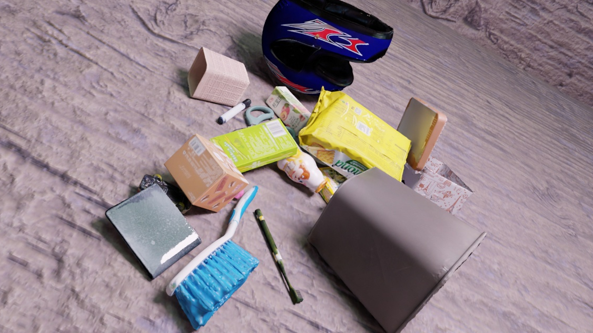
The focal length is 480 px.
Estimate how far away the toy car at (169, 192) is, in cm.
78.5
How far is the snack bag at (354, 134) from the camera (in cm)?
101.1
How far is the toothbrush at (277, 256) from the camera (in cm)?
81.7
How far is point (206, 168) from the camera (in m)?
0.770
